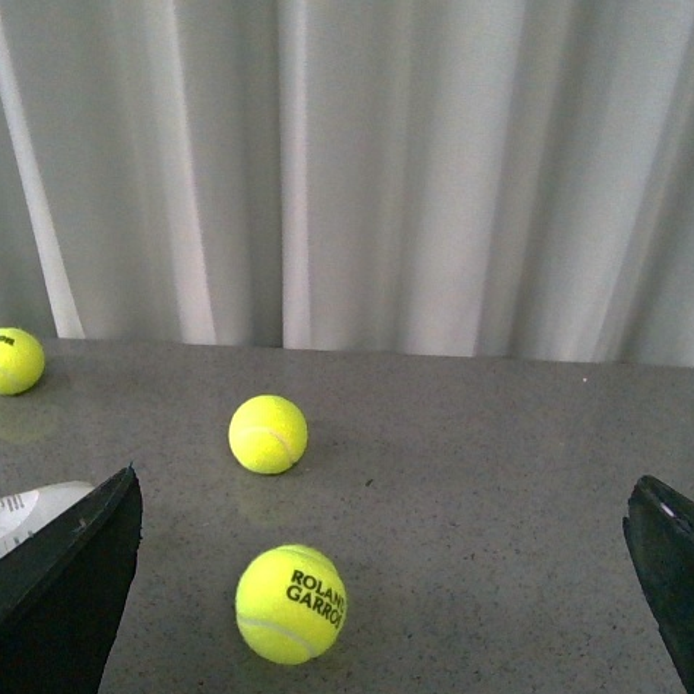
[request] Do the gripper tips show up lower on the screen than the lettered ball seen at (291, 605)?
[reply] Nope.
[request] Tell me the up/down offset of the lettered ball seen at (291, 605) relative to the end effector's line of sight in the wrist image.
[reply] Down by 20.8 centimetres.
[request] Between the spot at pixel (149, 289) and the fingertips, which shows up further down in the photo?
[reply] The fingertips.
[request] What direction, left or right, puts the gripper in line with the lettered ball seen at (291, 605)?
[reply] Left.
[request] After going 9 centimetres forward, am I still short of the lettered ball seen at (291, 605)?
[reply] Yep.
